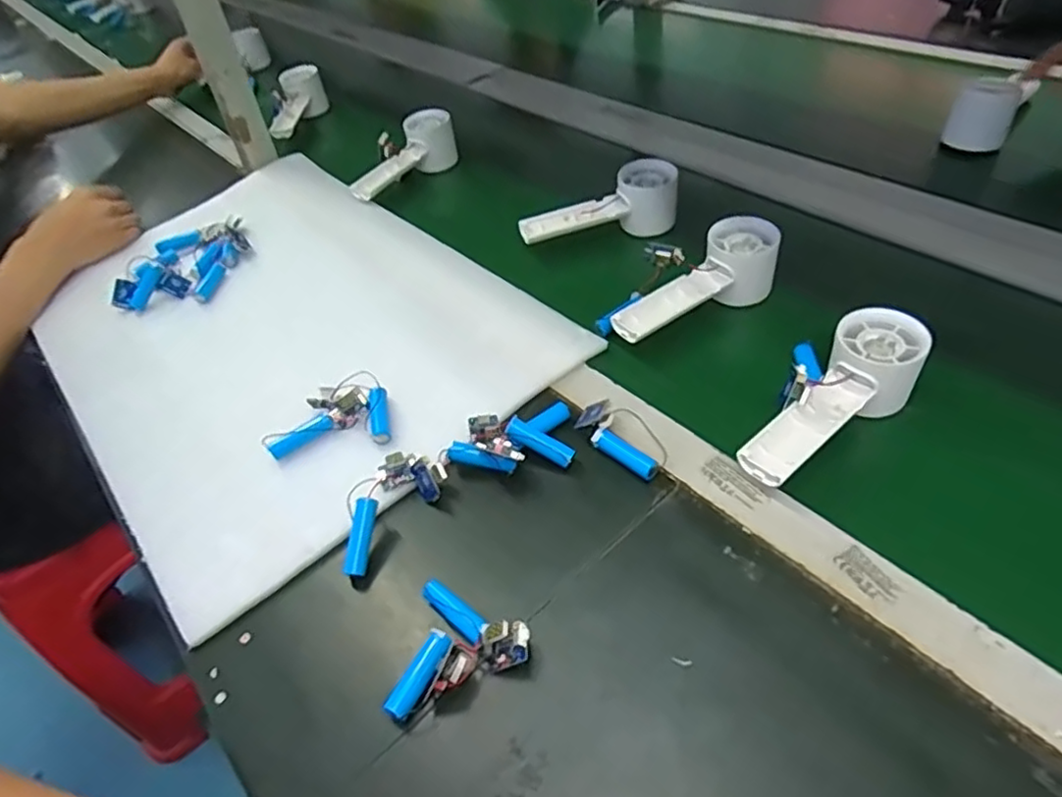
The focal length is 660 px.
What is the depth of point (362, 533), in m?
0.424
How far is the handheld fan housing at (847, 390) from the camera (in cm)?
43.6
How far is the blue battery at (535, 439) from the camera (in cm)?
45.6
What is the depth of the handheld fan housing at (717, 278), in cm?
55.4
